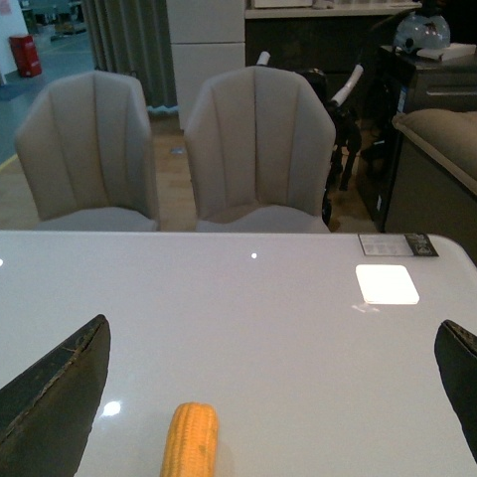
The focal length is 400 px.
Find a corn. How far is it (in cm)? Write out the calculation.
Position in the image: (191, 441)
Edges: (166, 438), (217, 443)
Size in pixels = sqrt((217 - 166)^2 + (443 - 438)^2) = 51 px
Physical size ≈ 4.8 cm
Depth = focal length * physical size / size in pixels = 400 * 4.8 / 51 = 37.6 cm
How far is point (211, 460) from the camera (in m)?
0.362
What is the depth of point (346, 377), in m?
0.507
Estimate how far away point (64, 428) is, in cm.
7.8
